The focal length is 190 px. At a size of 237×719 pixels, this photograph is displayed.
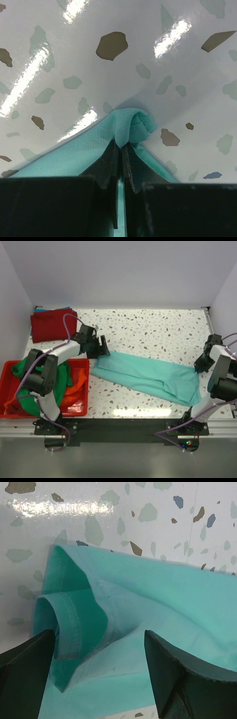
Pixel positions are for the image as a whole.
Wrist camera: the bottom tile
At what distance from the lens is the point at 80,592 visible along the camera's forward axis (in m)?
0.150

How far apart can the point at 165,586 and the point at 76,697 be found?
148mm

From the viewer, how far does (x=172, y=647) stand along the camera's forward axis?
0.105 meters

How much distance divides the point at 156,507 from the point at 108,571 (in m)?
0.078

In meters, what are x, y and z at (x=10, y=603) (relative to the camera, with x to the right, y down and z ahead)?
(-0.082, 0.002, 0.140)

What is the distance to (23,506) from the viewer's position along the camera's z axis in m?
0.125

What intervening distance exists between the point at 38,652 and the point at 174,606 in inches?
6.31

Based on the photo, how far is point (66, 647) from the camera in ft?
0.439

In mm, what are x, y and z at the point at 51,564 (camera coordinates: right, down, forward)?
(-52, -28, 147)

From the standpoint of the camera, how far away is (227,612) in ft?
0.955

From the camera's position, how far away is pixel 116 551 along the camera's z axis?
17.3cm

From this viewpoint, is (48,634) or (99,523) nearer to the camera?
(48,634)

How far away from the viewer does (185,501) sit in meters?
0.195

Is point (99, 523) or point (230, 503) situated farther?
point (230, 503)

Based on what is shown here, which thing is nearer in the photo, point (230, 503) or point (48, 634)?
point (48, 634)

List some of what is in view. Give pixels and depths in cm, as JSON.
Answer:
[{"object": "folded hem", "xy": [69, 625], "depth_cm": 13.2}]

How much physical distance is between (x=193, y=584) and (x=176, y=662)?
0.557ft

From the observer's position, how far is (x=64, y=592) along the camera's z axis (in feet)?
0.471
